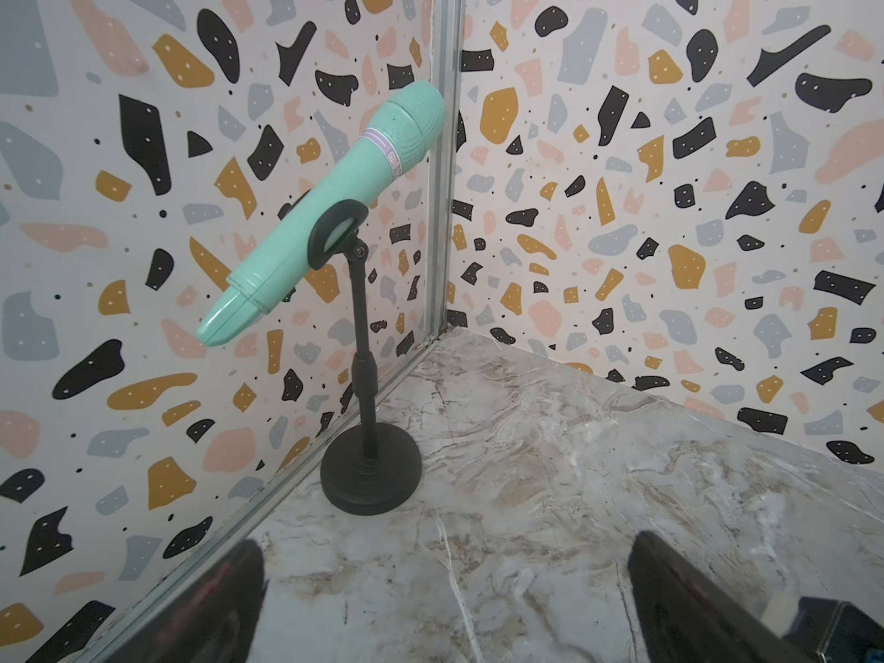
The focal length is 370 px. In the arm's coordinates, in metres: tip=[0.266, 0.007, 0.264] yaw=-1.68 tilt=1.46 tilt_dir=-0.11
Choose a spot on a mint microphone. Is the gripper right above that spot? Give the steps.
Mint microphone: pixel (319, 206)
Where the gripper would land: below the image
Gap right in the image ~ -0.086 m
Gap up in the image ~ 0.197 m
Image right, in the arm's axes = (cos(yaw), sin(yaw)) = (cos(-1.68), sin(-1.68)) = (-0.109, -0.994)
Image up, in the arm's axes = (-sin(yaw), cos(yaw)) = (0.994, -0.109)
Move = gap right * image right + gap up * image up = -0.086 * (-0.109, -0.994) + 0.197 * (0.994, -0.109) = (0.205, 0.064) m
New position = tip + move = (0.266, 0.007) + (0.205, 0.064) = (0.471, 0.071) m
Length of the move = sqrt(0.205**2 + 0.064**2) = 0.215 m
Lined up (within 0.02 m)? 0.215 >= 0.02, so no
